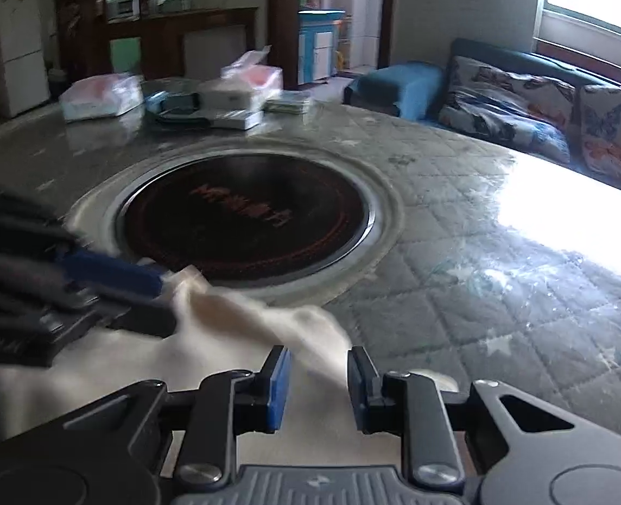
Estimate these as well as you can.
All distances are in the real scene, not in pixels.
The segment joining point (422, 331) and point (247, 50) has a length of 270.3 centimeters.
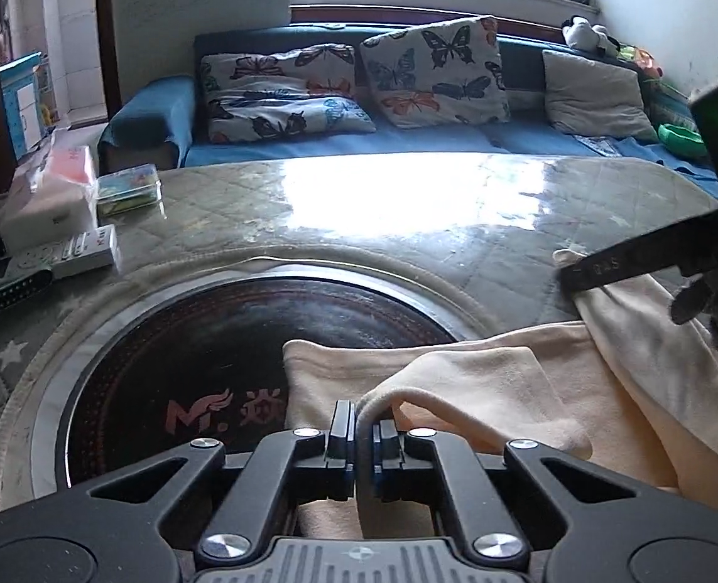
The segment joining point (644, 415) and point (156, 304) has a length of 30.9 centimeters.
